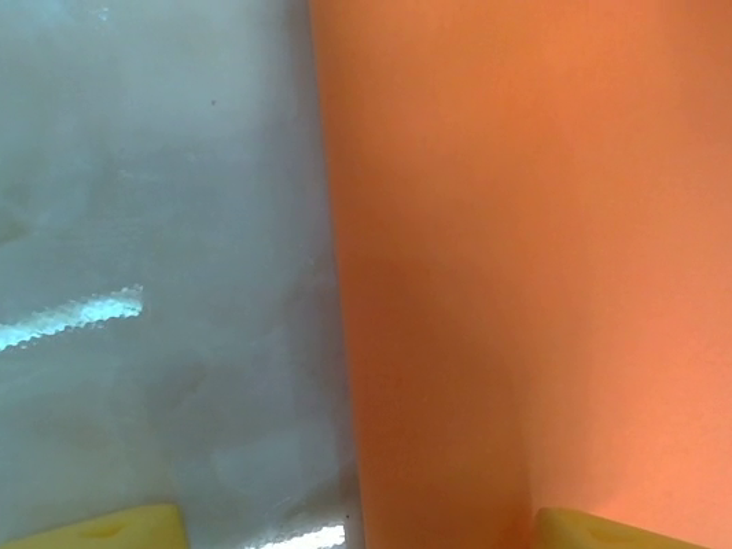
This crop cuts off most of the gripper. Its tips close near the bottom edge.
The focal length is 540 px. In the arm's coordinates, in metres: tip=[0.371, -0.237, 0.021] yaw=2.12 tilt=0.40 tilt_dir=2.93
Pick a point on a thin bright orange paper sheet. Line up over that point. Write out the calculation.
Thin bright orange paper sheet: pixel (567, 177)
Spot straight below the gripper: (347, 513)
Error right in the picture ~ 0.038 m
Error up in the picture ~ 0.061 m
Picture right, in the arm's axes = (cos(yaw), sin(yaw)) = (cos(2.12), sin(2.12)) = (-0.522, 0.853)
Picture up, in the arm's axes = (-sin(yaw), cos(yaw)) = (-0.853, -0.522)
Move = error right * picture right + error up * picture up = 0.038 * (-0.522, 0.853) + 0.061 * (-0.853, -0.522) = (-0.072, 0.001) m
Goal = tip + move = (0.371, -0.237) + (-0.072, 0.001) = (0.299, -0.236) m
Length of the move = sqrt((-0.072)**2 + 0.001**2) = 0.072 m
Lined up before the move (within 0.02 m)? 0.072 >= 0.02, so no
